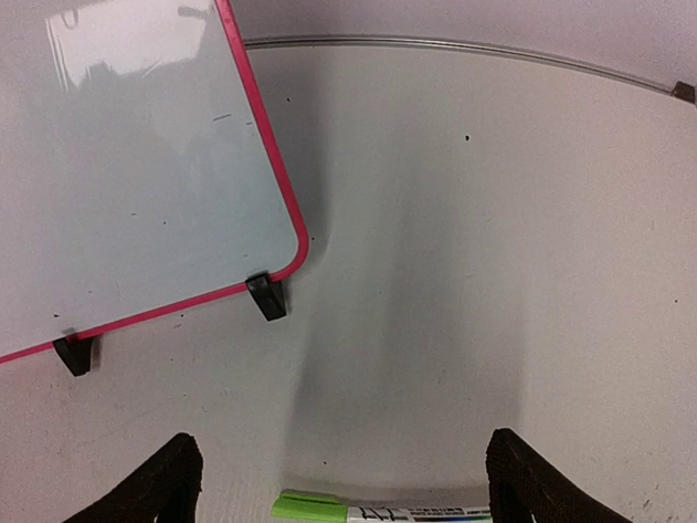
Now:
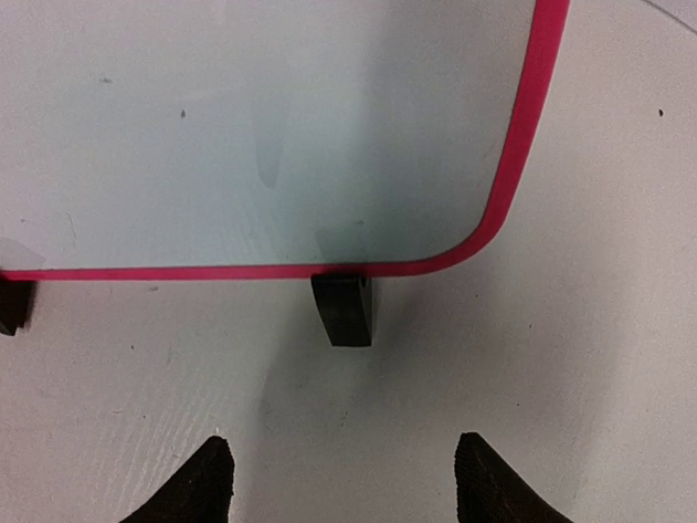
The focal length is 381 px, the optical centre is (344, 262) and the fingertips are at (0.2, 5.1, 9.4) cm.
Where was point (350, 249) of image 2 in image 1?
[253, 269]
